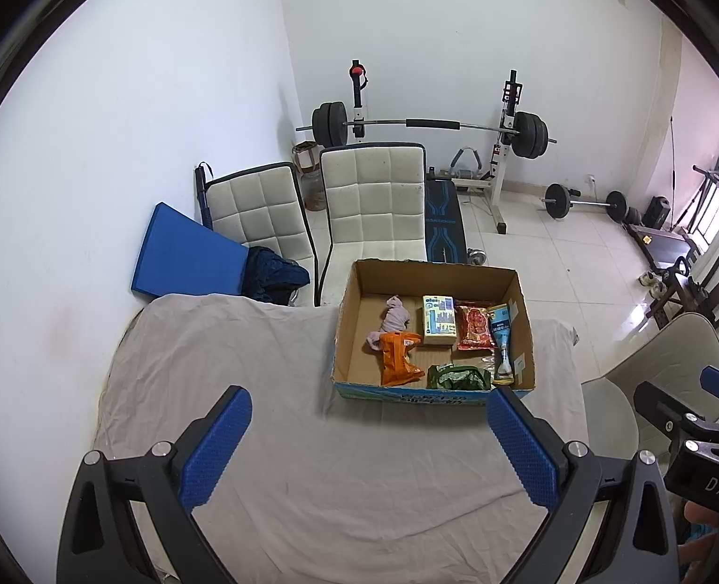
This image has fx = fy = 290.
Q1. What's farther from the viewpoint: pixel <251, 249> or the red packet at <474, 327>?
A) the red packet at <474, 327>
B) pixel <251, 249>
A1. B)

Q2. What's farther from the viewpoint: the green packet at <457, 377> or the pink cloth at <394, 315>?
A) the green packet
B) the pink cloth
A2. B)

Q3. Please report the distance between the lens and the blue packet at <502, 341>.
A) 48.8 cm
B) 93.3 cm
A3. A)

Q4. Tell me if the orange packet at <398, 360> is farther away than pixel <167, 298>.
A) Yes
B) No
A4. B)

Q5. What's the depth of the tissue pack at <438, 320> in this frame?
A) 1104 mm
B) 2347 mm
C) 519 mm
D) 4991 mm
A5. C)

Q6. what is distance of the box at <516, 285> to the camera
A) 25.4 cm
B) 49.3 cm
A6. B)

